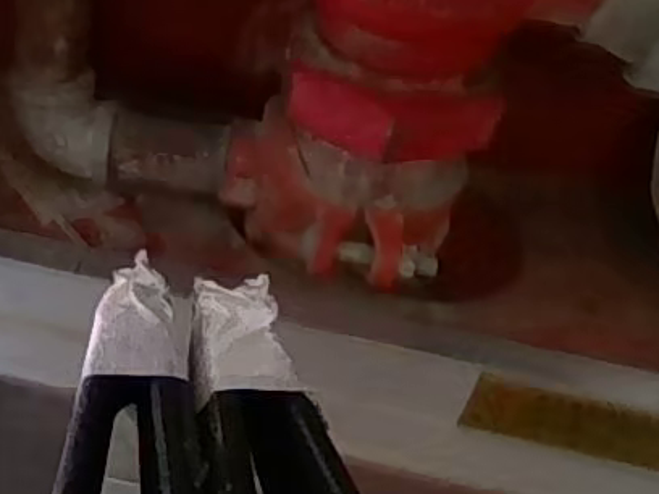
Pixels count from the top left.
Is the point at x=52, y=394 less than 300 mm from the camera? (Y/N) N
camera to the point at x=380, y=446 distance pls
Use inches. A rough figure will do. I'd estimate 20 in.
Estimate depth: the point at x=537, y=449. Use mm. The camera is 492 mm from the point at x=537, y=449.
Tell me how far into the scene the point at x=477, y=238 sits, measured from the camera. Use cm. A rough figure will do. The depth is 55 cm.
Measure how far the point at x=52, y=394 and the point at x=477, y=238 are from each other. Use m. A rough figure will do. Around 0.22 m.
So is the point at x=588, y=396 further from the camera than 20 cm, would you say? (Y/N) Y
